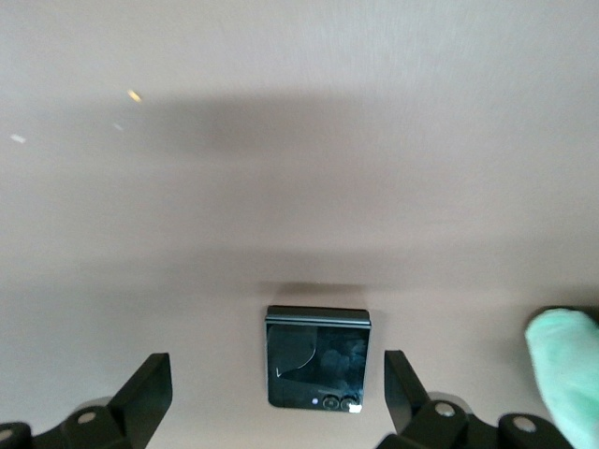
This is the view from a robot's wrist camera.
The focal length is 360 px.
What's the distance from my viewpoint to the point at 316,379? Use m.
0.252m.
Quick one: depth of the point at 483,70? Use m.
0.187m.
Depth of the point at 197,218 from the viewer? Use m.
0.226m.
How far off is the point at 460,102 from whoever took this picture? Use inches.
7.6in.
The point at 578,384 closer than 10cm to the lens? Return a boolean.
False
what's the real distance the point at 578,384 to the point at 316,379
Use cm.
15.2cm.
